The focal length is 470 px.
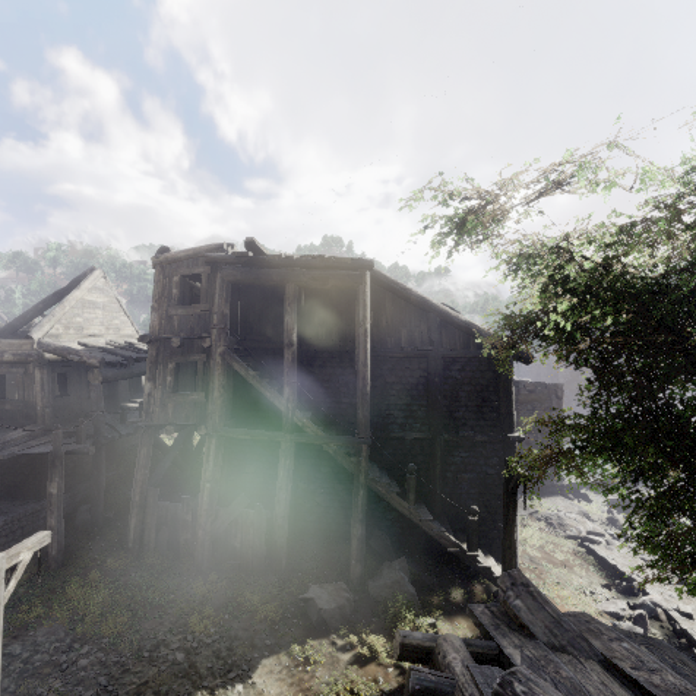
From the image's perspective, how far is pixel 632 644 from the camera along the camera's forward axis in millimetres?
5378

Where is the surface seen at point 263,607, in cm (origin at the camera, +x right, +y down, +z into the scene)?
(-233, 707, 1251)

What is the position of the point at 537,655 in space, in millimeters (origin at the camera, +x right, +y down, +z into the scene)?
(1917, 3164, 4984)

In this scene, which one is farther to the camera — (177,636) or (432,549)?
(432,549)

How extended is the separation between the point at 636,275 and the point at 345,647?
10495mm

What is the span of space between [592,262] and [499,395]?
9162 millimetres

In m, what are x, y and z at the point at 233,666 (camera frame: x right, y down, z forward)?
(-2.72, 7.47, 10.69)

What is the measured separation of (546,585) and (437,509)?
4.14m

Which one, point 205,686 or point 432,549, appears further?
point 432,549

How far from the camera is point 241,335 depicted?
16.7 m

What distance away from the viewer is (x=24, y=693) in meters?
9.27

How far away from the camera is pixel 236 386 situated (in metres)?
16.6

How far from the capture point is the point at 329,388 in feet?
54.7

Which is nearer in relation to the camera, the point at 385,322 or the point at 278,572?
the point at 278,572

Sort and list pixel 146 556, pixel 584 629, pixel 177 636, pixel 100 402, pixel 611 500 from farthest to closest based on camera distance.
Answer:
pixel 611 500, pixel 100 402, pixel 146 556, pixel 177 636, pixel 584 629

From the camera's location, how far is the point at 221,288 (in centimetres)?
1455

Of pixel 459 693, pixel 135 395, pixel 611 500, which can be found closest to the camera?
pixel 459 693

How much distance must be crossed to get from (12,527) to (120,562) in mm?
3563

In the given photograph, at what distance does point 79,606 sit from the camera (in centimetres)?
1142

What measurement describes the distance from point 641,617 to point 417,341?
10.6 metres

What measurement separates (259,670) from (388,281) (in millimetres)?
12087

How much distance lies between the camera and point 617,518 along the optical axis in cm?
2421

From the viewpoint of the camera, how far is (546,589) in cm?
1565
